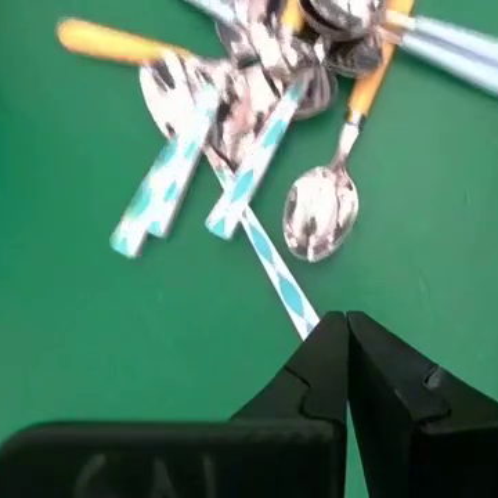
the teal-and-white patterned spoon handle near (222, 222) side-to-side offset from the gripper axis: 5.8 centimetres to the left
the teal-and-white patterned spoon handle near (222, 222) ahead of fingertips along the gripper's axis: 16.0 centimetres
